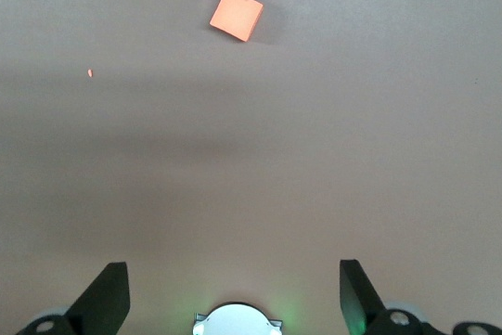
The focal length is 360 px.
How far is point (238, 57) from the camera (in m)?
0.611
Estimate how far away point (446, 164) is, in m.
0.649
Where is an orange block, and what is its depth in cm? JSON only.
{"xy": [237, 15], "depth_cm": 54.4}
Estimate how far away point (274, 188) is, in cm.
67.6
